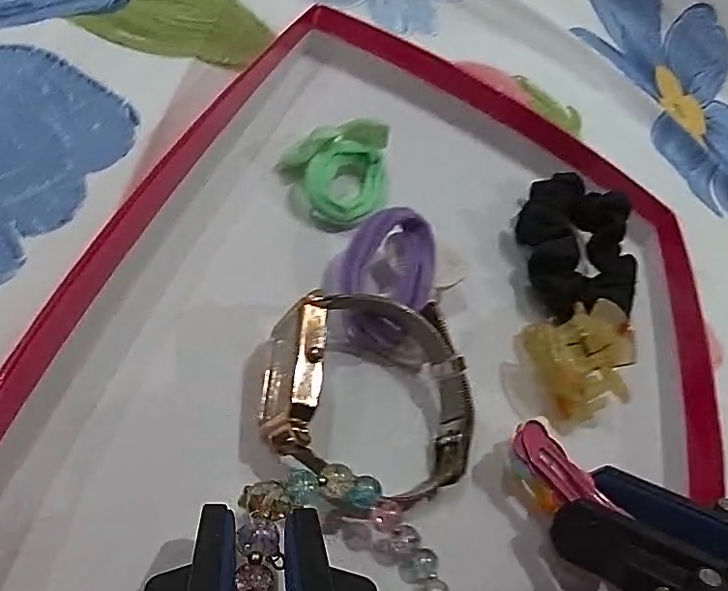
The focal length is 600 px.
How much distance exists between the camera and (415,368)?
184mm

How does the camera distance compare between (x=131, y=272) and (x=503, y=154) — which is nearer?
(x=131, y=272)

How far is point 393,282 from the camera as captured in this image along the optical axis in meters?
0.188

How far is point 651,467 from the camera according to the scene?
0.685ft

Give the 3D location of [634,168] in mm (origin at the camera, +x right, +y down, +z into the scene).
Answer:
(174, -84, 348)

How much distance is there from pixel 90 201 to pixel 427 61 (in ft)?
0.592

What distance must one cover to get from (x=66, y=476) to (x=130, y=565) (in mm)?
25

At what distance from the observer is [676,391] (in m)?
0.230

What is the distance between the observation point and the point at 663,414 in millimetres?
228

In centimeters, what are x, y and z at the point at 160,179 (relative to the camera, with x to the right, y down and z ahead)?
(-5.5, -3.3, 15.6)

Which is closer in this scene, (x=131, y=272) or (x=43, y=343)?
(x=43, y=343)

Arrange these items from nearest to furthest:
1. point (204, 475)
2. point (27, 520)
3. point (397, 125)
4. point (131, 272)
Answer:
point (27, 520), point (204, 475), point (131, 272), point (397, 125)

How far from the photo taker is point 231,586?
8.8cm

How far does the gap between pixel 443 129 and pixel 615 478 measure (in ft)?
0.579

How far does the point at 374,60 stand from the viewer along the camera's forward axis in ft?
0.905

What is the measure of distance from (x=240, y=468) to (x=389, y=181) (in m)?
0.138

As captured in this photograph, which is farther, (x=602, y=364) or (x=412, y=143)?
(x=412, y=143)

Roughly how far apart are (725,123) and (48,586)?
64.2 centimetres

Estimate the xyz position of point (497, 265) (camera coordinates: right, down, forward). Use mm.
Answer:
(53, -13, 235)

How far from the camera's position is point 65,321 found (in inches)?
4.87

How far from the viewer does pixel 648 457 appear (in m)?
0.211

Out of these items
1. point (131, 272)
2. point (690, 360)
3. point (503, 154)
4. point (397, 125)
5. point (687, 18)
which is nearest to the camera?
point (131, 272)

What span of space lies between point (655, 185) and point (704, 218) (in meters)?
0.060
